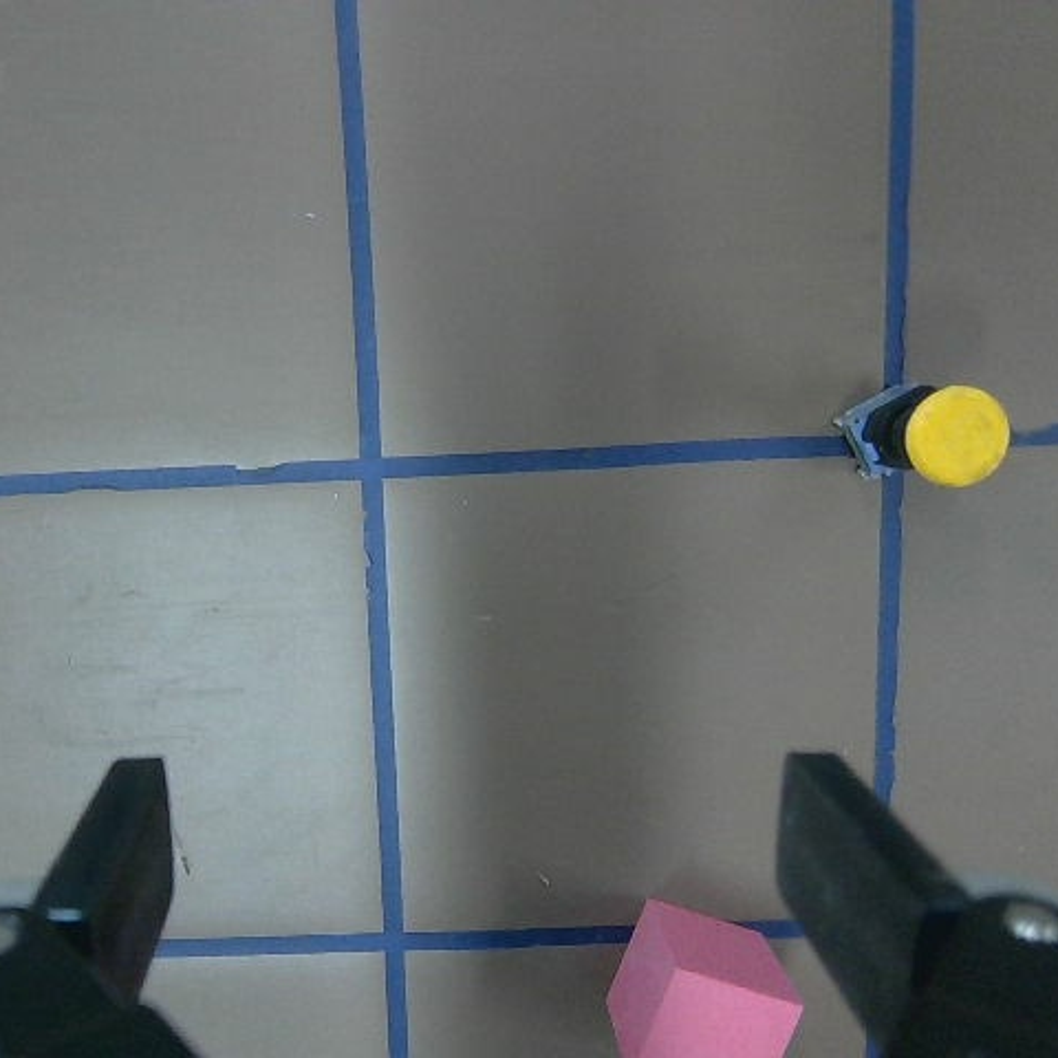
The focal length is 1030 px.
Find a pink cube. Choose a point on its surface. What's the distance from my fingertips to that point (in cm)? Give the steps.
Where the fingertips would meet: at (473, 776), depth ≈ 15.9 cm
Pink cube: at (702, 990), depth ≈ 45.1 cm
Ahead = object depth - fingertip depth = 45.1 - 15.9 = 29.2 cm
Right of the fingertips ≈ 12.1 cm
Down from the fingertips ≈ 16.5 cm
Total distance = √(ahead² + right² + down²) = √(29.2² + 12.1² + 16.5²) = 35.7 cm
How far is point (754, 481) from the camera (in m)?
0.476
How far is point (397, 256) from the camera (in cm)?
46.7
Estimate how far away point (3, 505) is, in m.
0.491
